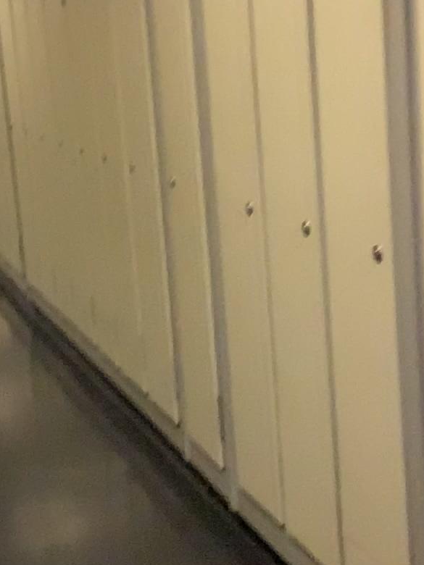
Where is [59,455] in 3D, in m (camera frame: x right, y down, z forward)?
(-0.50, 0.57, 3.79)

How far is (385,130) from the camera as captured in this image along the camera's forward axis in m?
2.05

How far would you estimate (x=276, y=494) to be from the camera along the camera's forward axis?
2.91 m

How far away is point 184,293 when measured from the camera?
3331 mm

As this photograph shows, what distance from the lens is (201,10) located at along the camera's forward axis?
2.88 metres

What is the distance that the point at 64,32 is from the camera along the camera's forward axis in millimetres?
4306

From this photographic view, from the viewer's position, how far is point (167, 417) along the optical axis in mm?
3697

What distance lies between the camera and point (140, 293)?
3759 mm

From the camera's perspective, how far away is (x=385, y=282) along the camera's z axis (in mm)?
2156

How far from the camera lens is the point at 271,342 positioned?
277 centimetres

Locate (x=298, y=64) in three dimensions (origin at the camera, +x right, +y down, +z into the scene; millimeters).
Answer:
(179, -450, 2376)

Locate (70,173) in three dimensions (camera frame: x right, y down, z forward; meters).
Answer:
(-0.55, -0.43, 4.48)
